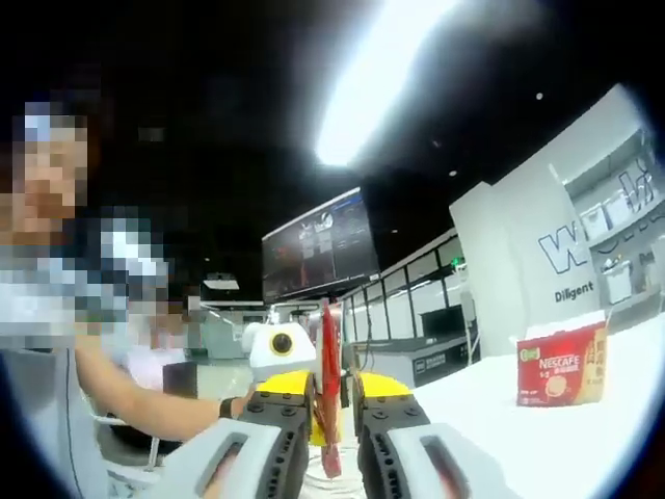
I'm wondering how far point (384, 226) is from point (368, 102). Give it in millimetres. I get 2204 mm.
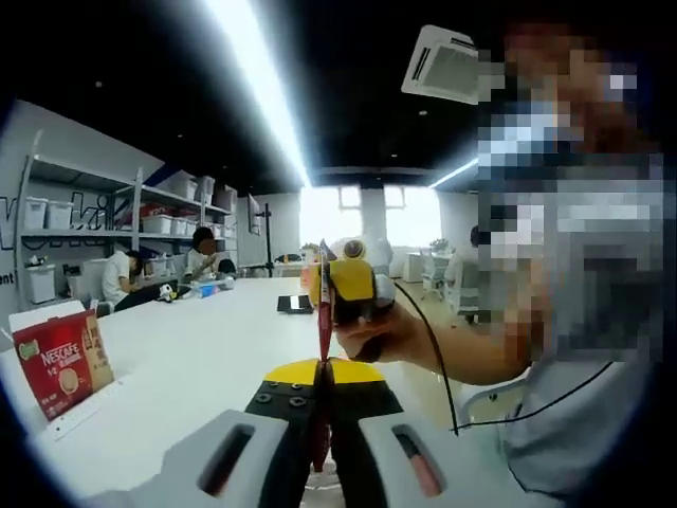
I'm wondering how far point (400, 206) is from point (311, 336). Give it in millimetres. I get 4964 mm.
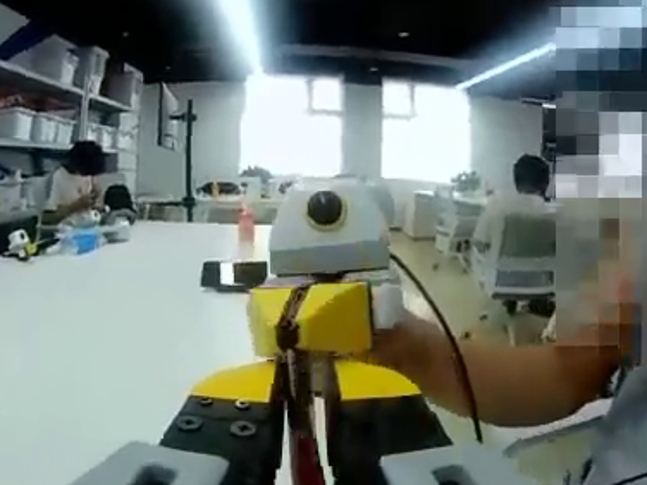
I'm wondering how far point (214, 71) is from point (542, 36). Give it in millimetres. I get 4419 mm.
